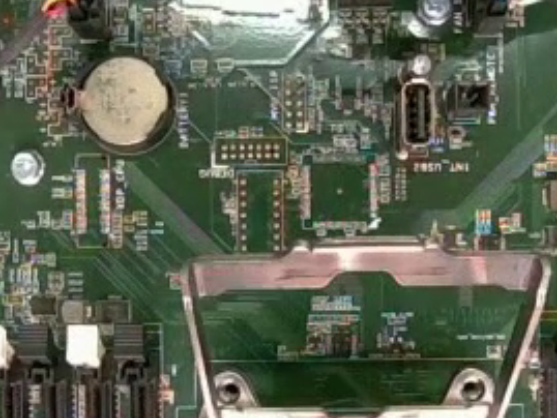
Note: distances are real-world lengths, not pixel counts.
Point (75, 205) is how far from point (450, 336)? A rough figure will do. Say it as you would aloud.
nine centimetres
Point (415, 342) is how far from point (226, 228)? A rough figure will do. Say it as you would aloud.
five centimetres
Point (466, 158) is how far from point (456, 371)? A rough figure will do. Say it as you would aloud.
five centimetres
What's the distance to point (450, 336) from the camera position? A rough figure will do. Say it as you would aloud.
nineteen centimetres
